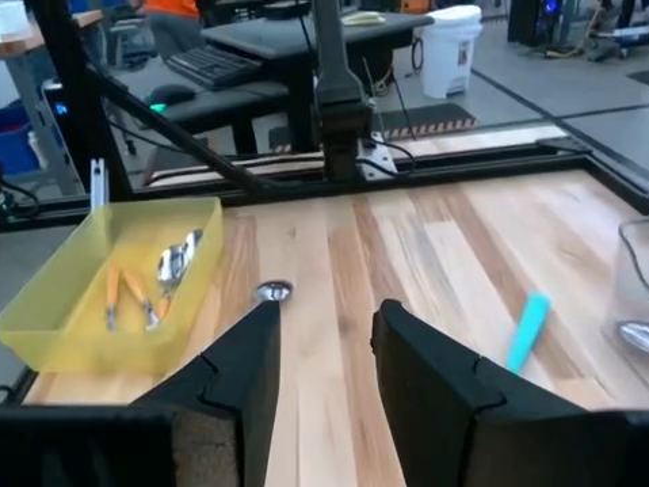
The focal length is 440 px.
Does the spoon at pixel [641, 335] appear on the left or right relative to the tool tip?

Right

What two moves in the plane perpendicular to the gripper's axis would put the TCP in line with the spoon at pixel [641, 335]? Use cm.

31.2 cm right and 15.8 cm down

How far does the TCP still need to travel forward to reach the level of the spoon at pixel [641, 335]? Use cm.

About 24.5 cm

